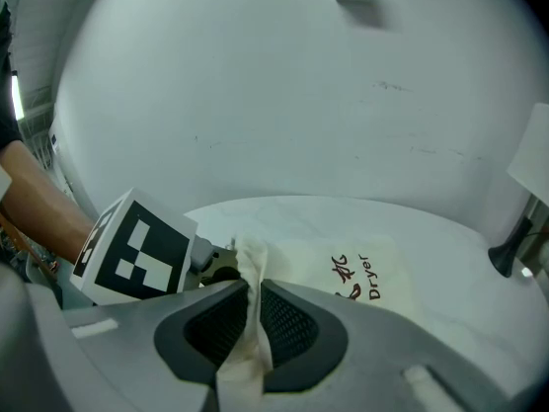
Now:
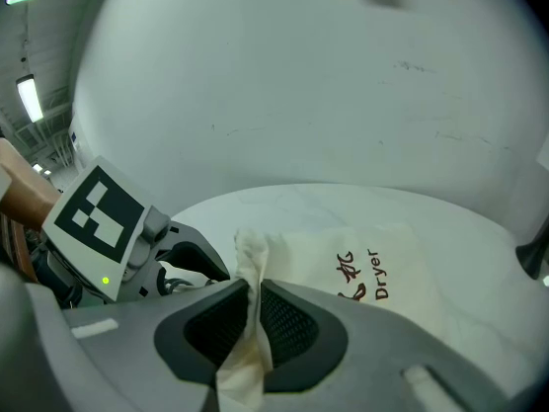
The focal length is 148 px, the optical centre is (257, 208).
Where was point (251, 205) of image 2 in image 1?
[235, 217]
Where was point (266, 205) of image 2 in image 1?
[249, 217]
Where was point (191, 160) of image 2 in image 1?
[174, 170]
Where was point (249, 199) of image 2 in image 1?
[232, 211]
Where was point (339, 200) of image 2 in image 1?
[317, 212]
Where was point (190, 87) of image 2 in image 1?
[175, 97]
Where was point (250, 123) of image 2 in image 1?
[234, 137]
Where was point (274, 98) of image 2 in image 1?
[257, 114]
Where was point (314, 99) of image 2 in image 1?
[296, 117]
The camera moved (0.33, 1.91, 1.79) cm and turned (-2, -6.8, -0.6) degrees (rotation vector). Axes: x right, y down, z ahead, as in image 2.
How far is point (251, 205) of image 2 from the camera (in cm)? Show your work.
In image 1: (235, 217)
Lens distortion: small
With the camera's turn undone = (235, 217) rotated by (2, 6.8, 0.6) degrees = (253, 212)
Parallax in y = 212 - 205 = 7 px, too small to triangulate
Depth ≈ 40.7 cm
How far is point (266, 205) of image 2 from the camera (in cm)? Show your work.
In image 1: (249, 217)
Lens distortion: small
With the camera's turn undone = (249, 217) rotated by (2, 6.8, 0.6) degrees = (267, 212)
Parallax in y = 212 - 205 = 7 px, too small to triangulate
Depth ≈ 39.2 cm
